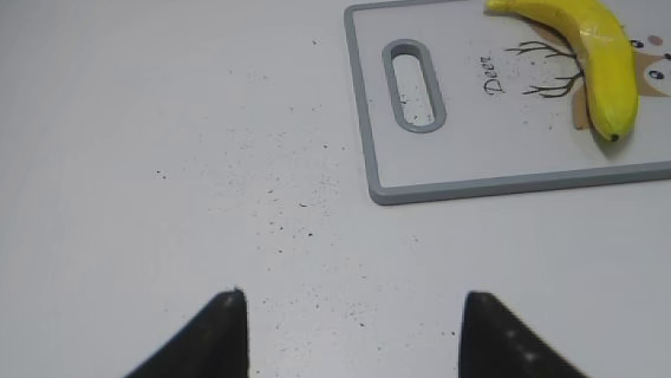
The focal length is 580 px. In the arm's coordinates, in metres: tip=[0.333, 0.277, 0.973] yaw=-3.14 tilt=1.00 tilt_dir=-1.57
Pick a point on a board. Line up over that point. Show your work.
Board: pixel (370, 128)
Going straight down, the gripper lands: below the picture
Error right in the picture: about 0.017 m
Error up in the picture: about 0.253 m
Picture right, in the arm's axes = (cos(yaw), sin(yaw)) = (cos(-3.14), sin(-3.14)) = (-1.000, -0.002)
Picture up, in the arm's axes = (-sin(yaw), cos(yaw)) = (0.002, -1.000)
Move = error right * picture right + error up * picture up = 0.017 * (-1.000, -0.002) + 0.253 * (0.002, -1.000) = (-0.016, -0.253) m
New position = tip + move = (0.333, 0.277) + (-0.016, -0.253) = (0.317, 0.024) m
Length of the move = sqrt((-0.016)^2 + (-0.253)^2) = 0.254 m
Already lined up (within 0.02 m)? 0.254 >= 0.02, so no
